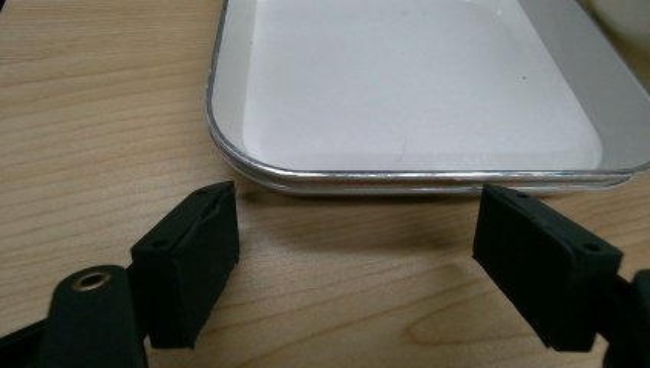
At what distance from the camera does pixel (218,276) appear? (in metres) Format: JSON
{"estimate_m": 0.078}
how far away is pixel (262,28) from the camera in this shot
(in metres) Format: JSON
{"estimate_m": 0.149}
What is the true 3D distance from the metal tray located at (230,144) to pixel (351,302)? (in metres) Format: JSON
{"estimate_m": 0.058}
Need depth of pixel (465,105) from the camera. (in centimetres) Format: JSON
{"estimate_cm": 13.5}
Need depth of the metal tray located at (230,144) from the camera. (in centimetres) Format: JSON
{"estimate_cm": 9.3}
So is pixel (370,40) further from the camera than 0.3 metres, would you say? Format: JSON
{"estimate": false}
